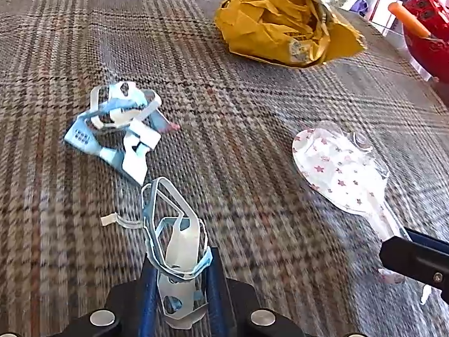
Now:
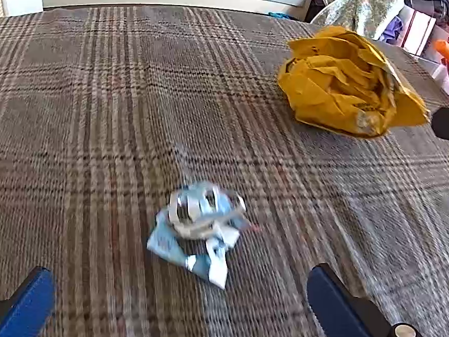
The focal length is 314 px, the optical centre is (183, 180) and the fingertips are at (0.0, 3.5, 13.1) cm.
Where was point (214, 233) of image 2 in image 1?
[132, 129]
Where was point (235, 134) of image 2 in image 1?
[167, 62]
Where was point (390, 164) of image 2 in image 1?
[332, 98]
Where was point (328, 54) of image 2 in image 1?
out of view
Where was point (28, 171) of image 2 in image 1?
out of view
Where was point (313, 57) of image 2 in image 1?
out of view
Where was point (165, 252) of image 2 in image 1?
[82, 145]
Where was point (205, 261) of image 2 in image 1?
[120, 154]
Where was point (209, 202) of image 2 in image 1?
[123, 93]
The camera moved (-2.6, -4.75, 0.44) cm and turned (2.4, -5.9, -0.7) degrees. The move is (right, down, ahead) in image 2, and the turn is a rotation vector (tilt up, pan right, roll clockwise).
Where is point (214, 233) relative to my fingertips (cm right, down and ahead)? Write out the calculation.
In image 1: (132, 129)
Lens distortion: small
Without the rotation = (132, 129) rotated by (-2.4, 5.9, 0.7) degrees = (165, 143)
Parallax in y = 143 - 233 = -90 px
Pixels from centre = 143 - 180 = -37 px
Depth = (focal length * move down - pixels from centre * move ahead) / parallax = (314 * (-4.75) - (-37) * 0.44) / (-90) = (-1491.5 - (-16.28)) / (-90) = -1475.22 / (-90) = 16.4 cm
Right of the camera = (x - centre x) * depth / focal length = (214 - 183) * 16.4 / 314 = 1.6 cm
Down from the camera = (y - centre y) * depth / focal length = (233 - 180) * 16.4 / 314 = 2.8 cm
From the fingertips = (right, down, depth) - fingertips = (1.6, 2.8, 16.4) - (0.0, 3.5, 13.1) = (1.6, -0.7, 3.3) cm
Between the fingers? no
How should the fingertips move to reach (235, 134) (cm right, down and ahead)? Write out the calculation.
In image 1: (167, 62)
Lens distortion: too large to triangulate
Estimated depth ~ 22.8 cm
Right of the camera = (x - centre x) * depth / focal length = (235 - 183) * 22.8 / 314 = 3.8 cm
Down from the camera = (y - centre y) * depth / focal length = (134 - 180) * 22.8 / 314 = -3.3 cm
From the fingertips = (right, down, depth) - fingertips = (3.8, -3.3, 22.8) - (0.0, 3.5, 13.1) = (3.8, -6.8, 9.7) cm
Between the fingers? no
